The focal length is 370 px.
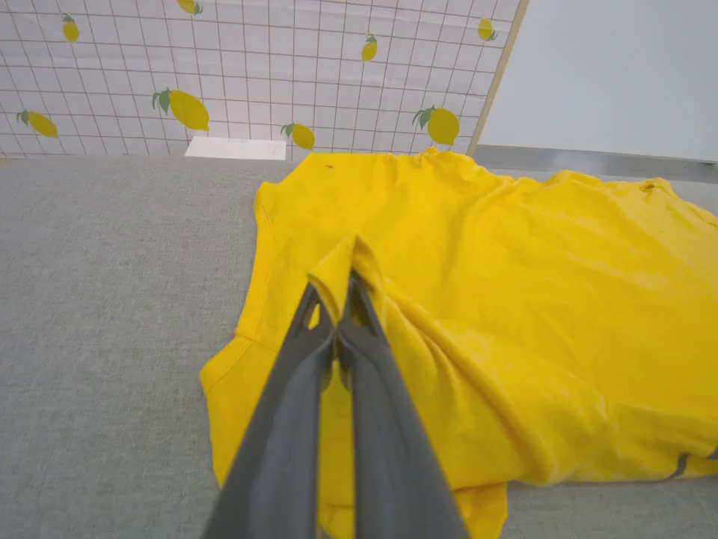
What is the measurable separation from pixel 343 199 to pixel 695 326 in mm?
270

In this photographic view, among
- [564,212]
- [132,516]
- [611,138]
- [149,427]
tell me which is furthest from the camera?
[611,138]

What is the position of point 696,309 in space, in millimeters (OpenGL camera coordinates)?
(240, -29, -276)

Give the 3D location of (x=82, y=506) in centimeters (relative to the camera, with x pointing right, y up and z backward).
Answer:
(-11.6, -10.1, -14.2)

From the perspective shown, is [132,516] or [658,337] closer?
[132,516]

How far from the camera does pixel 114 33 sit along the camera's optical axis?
2.117 feet

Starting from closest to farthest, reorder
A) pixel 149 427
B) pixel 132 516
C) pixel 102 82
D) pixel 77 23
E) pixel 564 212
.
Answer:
pixel 132 516, pixel 149 427, pixel 564 212, pixel 77 23, pixel 102 82

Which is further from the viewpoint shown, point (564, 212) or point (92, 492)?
point (564, 212)

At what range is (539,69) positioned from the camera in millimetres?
1003

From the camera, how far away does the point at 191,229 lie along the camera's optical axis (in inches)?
10.73

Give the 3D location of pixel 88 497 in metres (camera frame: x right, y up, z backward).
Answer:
(-0.115, -0.098, -0.144)

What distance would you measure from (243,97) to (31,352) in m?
0.73

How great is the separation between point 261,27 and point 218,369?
73.3cm

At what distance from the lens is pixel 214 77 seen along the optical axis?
2.409 feet

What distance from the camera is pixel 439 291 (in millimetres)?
254

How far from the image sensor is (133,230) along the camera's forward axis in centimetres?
26.5

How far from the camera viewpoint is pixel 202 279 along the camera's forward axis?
0.24 metres

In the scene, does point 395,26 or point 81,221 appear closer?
point 81,221

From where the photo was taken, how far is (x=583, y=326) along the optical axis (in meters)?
0.25

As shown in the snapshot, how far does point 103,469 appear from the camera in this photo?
15.2 centimetres

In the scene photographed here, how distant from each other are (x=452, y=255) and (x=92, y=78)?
857mm

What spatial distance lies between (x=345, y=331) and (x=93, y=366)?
176mm
